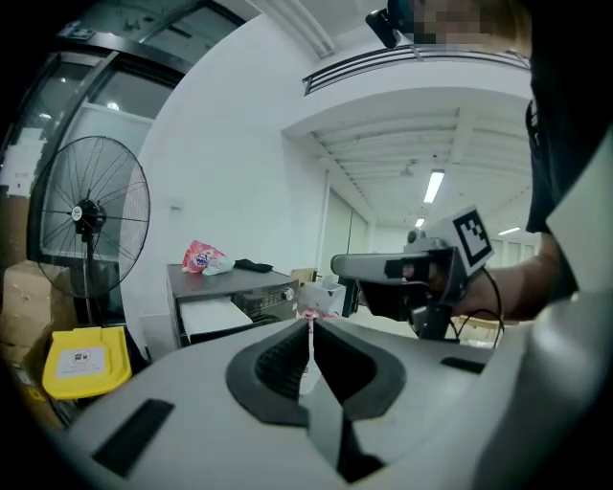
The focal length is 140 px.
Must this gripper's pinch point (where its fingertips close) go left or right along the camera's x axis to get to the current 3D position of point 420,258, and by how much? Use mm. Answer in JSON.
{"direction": "right", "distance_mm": 109}

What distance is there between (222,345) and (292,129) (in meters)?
2.05

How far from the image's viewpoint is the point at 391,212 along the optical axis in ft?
14.12

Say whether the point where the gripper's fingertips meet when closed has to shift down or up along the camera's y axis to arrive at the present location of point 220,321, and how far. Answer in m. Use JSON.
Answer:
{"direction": "down", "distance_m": 0.167}

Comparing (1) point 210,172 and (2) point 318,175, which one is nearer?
(1) point 210,172

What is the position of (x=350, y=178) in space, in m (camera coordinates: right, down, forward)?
(0.923, -1.486, 2.959)

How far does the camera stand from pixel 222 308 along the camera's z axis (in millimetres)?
424

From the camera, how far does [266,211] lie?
1534mm

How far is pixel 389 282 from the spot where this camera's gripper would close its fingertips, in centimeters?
7.8

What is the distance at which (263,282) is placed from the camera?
66.9 cm

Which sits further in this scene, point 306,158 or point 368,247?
point 368,247

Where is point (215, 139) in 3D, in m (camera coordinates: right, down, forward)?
(-0.808, -0.923, 0.953)

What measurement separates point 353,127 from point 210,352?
234.4 cm

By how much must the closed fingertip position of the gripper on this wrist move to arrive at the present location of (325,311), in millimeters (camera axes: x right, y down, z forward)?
(210, 805, 1655)

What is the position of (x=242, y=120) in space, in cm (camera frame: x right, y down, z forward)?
(-65.7, -126.2, 110.3)

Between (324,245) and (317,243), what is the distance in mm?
408

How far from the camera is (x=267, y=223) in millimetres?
1571

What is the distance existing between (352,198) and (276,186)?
96.07 inches

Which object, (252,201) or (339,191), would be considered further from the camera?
(339,191)

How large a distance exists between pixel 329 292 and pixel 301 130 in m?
2.06

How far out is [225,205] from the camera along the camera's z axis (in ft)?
3.80

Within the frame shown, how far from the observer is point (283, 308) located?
715 mm

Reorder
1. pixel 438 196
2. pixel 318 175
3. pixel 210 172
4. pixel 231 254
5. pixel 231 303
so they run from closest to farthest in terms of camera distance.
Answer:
pixel 231 303 < pixel 210 172 < pixel 231 254 < pixel 318 175 < pixel 438 196

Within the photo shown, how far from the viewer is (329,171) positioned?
2.46m

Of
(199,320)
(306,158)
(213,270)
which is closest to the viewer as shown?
(199,320)

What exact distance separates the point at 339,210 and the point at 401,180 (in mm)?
1493

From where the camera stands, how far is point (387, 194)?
321.6cm
